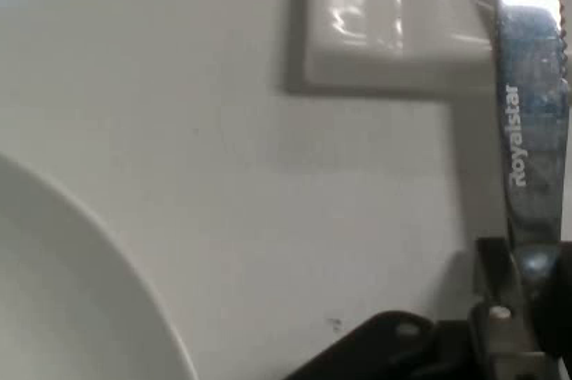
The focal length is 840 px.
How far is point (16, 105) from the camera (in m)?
0.204
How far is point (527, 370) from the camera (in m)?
0.116
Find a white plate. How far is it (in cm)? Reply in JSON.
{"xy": [30, 319], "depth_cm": 18.2}
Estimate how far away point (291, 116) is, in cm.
21.4
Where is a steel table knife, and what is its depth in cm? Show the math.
Location: (527, 83)
Edges: (495, 37), (564, 33)
Size in pixels = sqrt((564 - 495)^2 + (37 - 33)^2) = 69 px
Physical size: about 1.7 cm
Distance = focal length * physical size / size in pixels = 840 * 1.7 / 69 = 20.7 cm
